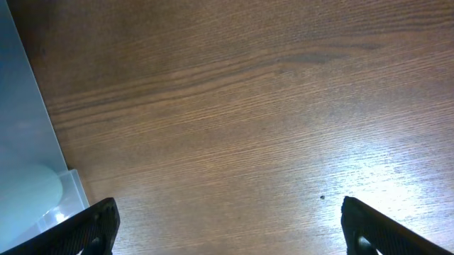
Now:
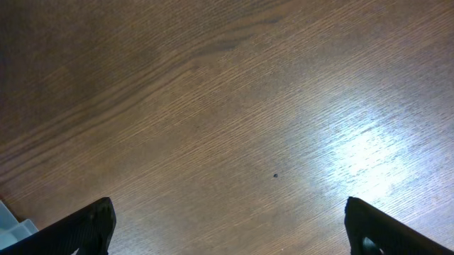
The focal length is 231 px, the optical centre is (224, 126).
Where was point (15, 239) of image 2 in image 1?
[61, 186]
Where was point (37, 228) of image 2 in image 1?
[80, 181]
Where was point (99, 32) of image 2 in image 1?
[200, 13]
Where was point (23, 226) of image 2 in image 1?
[71, 175]
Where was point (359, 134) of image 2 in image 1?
[419, 181]
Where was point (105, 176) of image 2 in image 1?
[159, 149]
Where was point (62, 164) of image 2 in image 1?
[123, 127]
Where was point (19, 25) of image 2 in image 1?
out of view
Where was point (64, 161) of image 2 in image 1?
[126, 124]
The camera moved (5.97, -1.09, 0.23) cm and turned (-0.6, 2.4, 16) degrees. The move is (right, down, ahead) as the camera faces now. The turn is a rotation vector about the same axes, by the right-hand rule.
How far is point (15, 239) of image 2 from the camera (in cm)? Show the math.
Match in image 1: (61, 186)
Lens distortion: small
Corrected for the turn = (61, 186) rotated by (0.6, -2.4, -16) degrees = (70, 230)
Parallax in x = 70 − 15 = 55 px
Pixels from centre = 70 − 224 = -154 px
Depth = (focal length × move right − pixels from centre × move ahead) / parallax = (231 × 5.97 − (-154) × 0.23) / 55 = (1379.07 − (-35.42)) / 55 = 1414.49 / 55 = 25.7 cm
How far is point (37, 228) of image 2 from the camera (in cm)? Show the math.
Match in image 1: (80, 181)
Lens distortion: small
Corrected for the turn = (80, 181) rotated by (0.6, -2.4, -16) degrees = (88, 220)
Parallax in x = 88 − 37 = 51 px
Pixels from centre = 88 − 224 = -136 px
Depth = (focal length × move right − pixels from centre × move ahead) / parallax = (231 × 5.97 − (-136) × 0.23) / 51 = (1379.07 − (-31.28)) / 51 = 1410.35 / 51 = 27.7 cm
